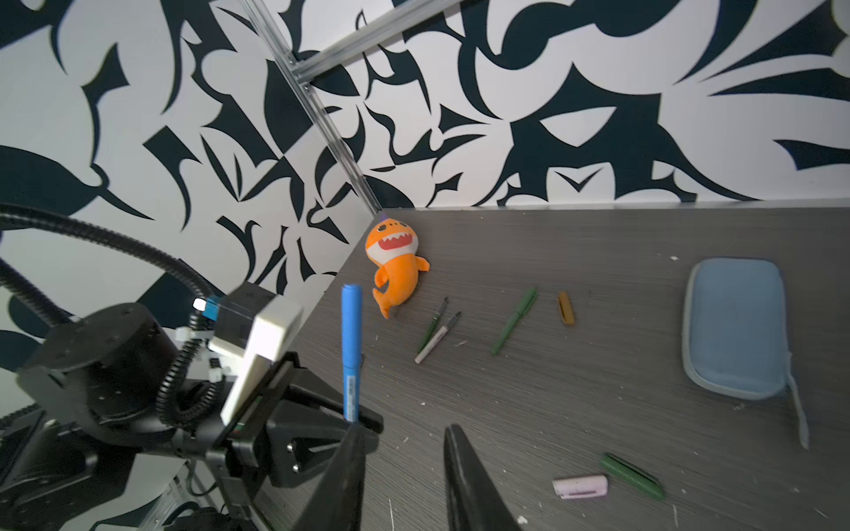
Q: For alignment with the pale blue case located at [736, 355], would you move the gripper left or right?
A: Right
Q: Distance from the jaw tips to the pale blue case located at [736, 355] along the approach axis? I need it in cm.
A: 19.1 centimetres
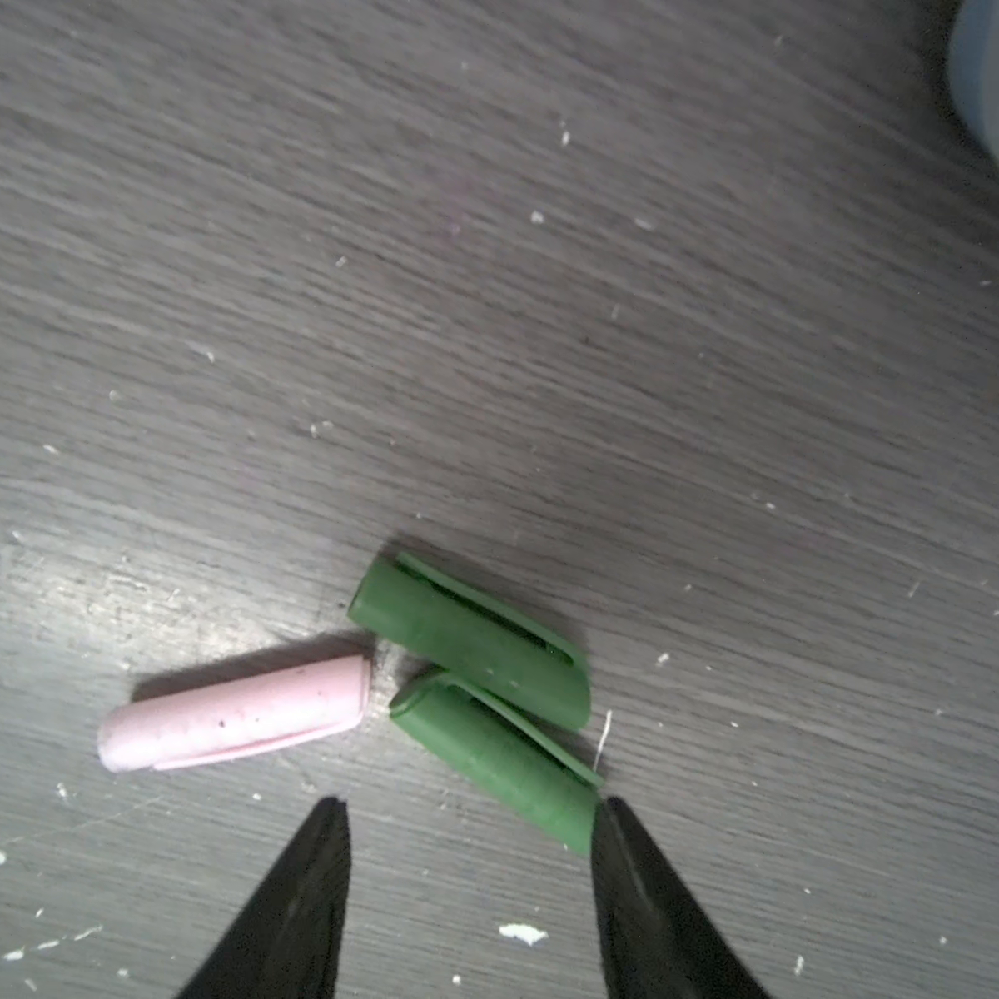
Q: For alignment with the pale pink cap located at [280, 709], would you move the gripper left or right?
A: Left
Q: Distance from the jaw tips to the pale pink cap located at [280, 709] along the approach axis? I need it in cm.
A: 2.7 centimetres
